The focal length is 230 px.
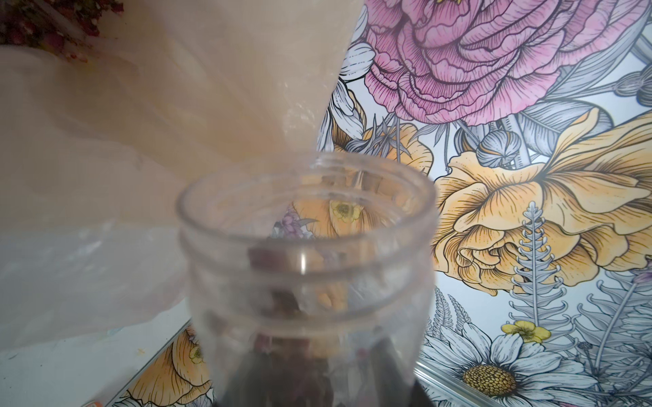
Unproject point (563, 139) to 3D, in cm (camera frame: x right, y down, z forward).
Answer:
(31.5, -8.8, 29.4)

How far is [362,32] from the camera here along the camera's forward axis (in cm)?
33.8

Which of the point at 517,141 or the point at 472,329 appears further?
the point at 472,329

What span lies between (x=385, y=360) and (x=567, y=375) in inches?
25.48

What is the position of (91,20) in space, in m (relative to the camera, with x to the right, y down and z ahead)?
(-0.193, -0.152, 0.193)

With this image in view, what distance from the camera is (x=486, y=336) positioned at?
491mm

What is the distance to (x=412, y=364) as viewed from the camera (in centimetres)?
53.9

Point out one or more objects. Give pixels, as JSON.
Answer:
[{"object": "open jar", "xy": [310, 247]}]

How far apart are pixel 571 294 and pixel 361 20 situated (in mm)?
529

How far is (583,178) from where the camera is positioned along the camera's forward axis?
303mm

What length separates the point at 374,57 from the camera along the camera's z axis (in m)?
0.347

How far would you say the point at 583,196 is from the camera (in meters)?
0.312

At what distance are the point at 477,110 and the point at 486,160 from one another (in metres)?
0.071

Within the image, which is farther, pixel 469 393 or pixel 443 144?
pixel 469 393

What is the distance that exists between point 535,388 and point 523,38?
0.636m

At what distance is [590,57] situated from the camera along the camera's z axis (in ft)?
0.831

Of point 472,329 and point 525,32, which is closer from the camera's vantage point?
point 525,32

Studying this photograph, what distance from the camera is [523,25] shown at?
264 mm
